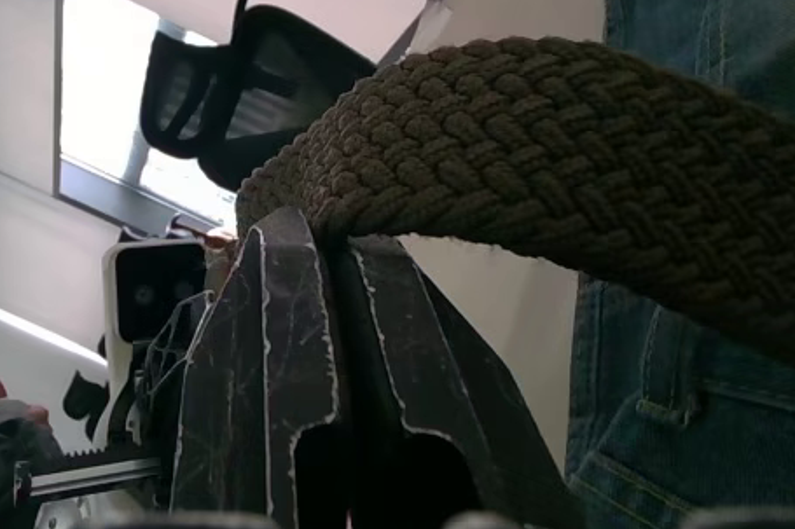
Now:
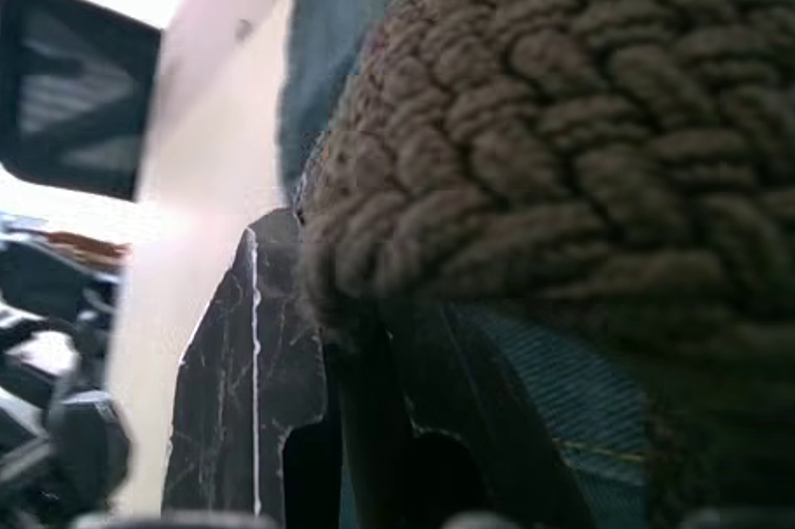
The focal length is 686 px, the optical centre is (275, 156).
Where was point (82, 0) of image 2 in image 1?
[317, 30]
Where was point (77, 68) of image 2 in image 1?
[294, 93]
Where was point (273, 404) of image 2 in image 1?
on the gripper
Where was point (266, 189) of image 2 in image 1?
hidden
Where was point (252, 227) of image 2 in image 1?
on the gripper
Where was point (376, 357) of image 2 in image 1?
on the gripper
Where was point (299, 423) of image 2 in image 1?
on the gripper
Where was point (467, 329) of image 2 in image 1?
on the gripper
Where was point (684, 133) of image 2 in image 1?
on the gripper
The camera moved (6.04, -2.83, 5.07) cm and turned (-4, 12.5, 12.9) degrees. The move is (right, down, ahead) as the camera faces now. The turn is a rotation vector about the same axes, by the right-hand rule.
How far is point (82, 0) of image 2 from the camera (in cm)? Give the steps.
Match in image 1: (317, 30)
Lens distortion: small
Corrected for the turn = (317, 30) rotated by (4, -12.5, -12.9) degrees = (131, -12)
Disparity in x = 131 - 82 = 49 px
Pixels from centre = 131 - 275 = -144 px
Depth = (focal length * move right - pixels from centre * move ahead) / disparity = (686 * 6.04 - (-144) * 5.07) / 49 = (4143.44 - (-730.08)) / 49 = 4873.52 / 49 = 99.5 cm
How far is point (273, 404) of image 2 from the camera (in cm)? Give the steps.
Match in image 1: it moves with the camera, so can't triangulate
Depth: about 6.1 cm
